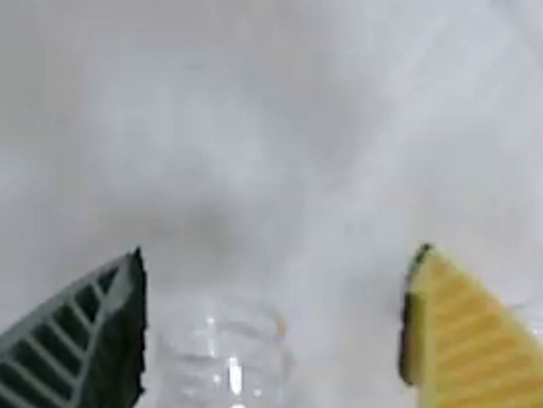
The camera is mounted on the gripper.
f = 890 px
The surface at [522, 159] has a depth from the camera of 13.2 centimetres.
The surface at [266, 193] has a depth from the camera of 12.9 centimetres.
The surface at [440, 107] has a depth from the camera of 12.8 centimetres.
